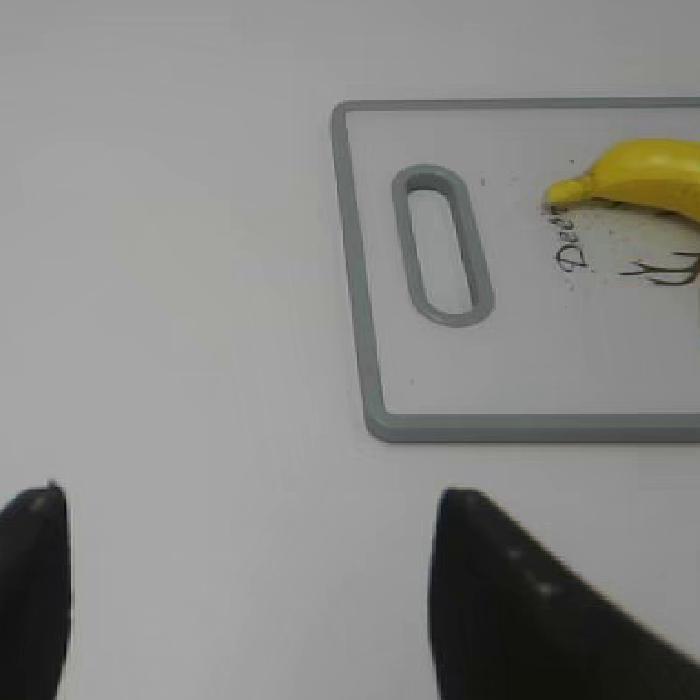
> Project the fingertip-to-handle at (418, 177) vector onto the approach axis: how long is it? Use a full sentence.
Depth-wise, along the approach, the handle lies in front of the fingers by 38 centimetres.
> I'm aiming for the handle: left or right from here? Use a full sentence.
The side of the gripper that the handle is on is the right.
